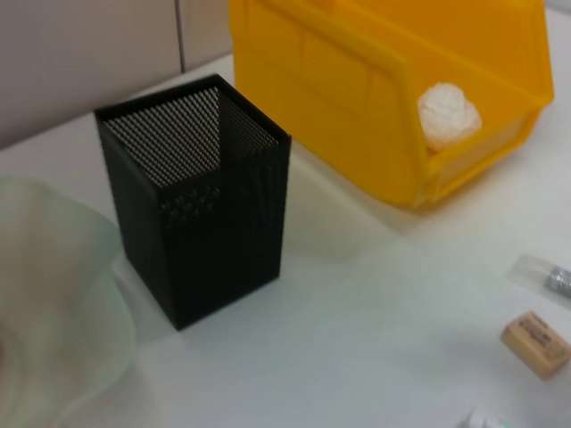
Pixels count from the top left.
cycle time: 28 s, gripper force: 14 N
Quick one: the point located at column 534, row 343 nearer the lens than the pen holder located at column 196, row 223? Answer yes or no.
no

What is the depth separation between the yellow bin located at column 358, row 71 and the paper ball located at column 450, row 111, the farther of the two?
Approximately 6 cm.

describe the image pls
A black mesh holder stands between a pale wavy-edged bowl and a yellow bin with a crumpled white ball in it, with a few small items off to the right.

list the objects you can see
black mesh holder, yellow bin, crumpled white ball, pale wavy-edged bowl, small tan block, partly visible clear item, white item at bottom edge

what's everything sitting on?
It's all on a plain white tabletop or similar smooth surface.

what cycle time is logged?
The logged cycle time is 28 s.

